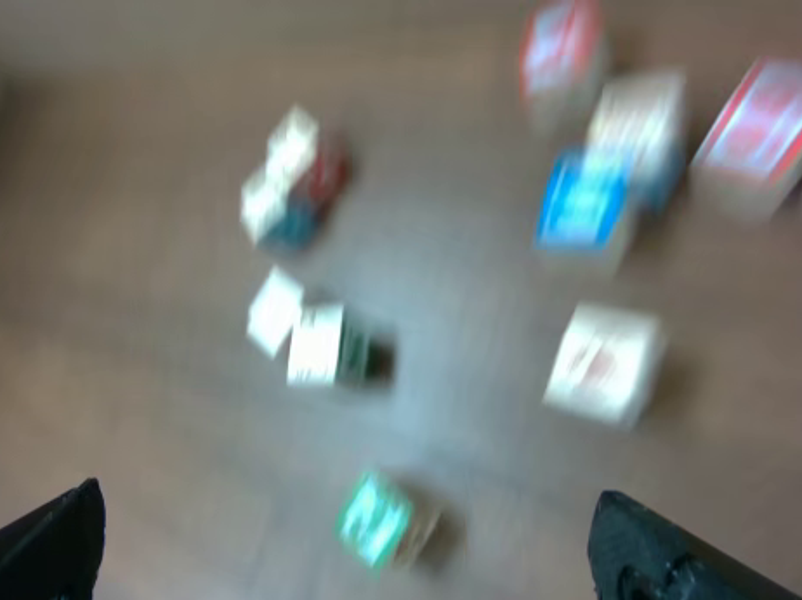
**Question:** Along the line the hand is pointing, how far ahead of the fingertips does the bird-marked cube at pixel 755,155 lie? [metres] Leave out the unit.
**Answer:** 0.140

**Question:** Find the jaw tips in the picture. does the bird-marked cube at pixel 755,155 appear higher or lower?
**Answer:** higher

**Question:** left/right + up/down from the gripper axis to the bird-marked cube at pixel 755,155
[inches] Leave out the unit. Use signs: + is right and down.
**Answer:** 5.9, -1.5

